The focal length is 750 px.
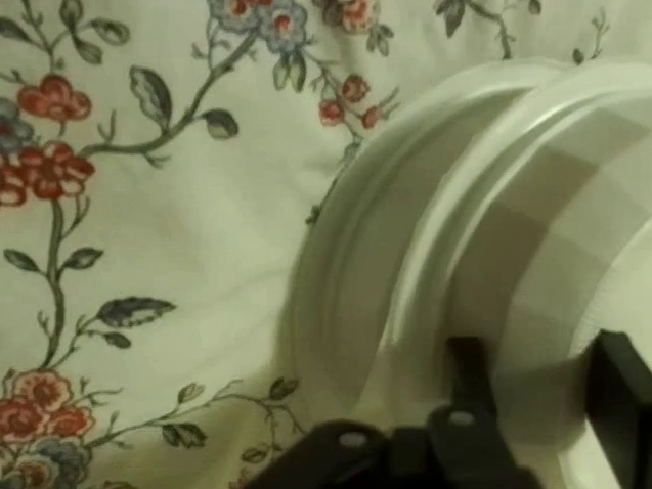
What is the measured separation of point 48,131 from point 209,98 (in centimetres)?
3.1

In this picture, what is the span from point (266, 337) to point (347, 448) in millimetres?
67

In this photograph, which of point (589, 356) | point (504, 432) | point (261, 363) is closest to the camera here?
point (504, 432)

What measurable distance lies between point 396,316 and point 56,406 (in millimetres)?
73

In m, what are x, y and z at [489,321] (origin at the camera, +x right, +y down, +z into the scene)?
(0.034, 0.016, 0.150)

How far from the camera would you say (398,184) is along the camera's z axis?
0.173 meters

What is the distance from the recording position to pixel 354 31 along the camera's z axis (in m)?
0.168

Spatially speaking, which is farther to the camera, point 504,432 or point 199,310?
point 199,310

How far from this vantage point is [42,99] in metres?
0.145

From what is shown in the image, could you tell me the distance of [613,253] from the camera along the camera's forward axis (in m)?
0.142

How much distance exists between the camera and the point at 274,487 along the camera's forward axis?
105 mm

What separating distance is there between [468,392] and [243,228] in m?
0.062

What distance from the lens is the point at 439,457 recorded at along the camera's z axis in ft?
0.370

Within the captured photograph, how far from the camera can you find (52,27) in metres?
0.143

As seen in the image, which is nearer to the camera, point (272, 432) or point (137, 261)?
point (137, 261)

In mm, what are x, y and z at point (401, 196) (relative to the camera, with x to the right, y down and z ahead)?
(18, -11, 172)

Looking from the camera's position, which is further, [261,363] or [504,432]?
[261,363]

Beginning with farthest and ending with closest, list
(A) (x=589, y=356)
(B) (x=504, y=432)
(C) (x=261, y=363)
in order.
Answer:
(C) (x=261, y=363) → (A) (x=589, y=356) → (B) (x=504, y=432)

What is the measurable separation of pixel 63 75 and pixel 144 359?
0.197 ft

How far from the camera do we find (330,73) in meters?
0.168

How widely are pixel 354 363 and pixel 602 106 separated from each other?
82 mm

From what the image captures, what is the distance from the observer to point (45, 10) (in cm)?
14.2

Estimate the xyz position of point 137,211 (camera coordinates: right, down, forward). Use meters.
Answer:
(-0.038, -0.007, 0.157)
